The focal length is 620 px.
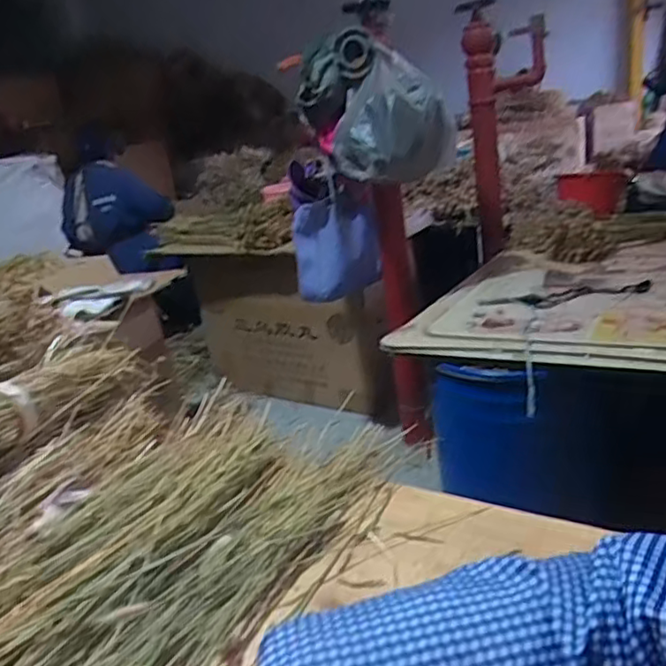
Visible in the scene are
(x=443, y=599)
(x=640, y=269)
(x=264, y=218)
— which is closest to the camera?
(x=443, y=599)

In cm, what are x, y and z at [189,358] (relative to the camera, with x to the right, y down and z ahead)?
(-61.9, 10.9, 268.9)

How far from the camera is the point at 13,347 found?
831mm

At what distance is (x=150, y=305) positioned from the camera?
67.68 inches

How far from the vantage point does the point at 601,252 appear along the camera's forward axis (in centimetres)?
166.0

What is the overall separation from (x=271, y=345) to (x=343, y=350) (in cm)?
32.8

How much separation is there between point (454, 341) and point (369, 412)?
0.941 metres

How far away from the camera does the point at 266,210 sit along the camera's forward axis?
6.751 feet

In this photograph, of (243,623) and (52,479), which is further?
(52,479)

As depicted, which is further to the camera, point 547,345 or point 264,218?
point 264,218

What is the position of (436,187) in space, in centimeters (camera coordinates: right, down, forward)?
(40.5, -56.7, 243.4)

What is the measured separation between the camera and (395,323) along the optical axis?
6.691ft

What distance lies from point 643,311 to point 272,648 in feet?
3.579

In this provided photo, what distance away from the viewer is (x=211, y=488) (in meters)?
0.676

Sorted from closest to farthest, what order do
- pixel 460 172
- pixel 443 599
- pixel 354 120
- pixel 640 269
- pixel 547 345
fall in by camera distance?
pixel 443 599 → pixel 547 345 → pixel 354 120 → pixel 640 269 → pixel 460 172

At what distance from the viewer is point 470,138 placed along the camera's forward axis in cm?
225.2

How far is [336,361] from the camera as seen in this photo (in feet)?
6.737

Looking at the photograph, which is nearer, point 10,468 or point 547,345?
point 10,468

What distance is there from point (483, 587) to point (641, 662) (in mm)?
85

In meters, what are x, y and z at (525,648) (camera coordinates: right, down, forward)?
(0.100, 0.165, 0.326)

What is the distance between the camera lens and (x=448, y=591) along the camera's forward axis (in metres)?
0.357

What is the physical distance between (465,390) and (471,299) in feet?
1.117

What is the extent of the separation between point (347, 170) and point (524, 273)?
0.538 meters
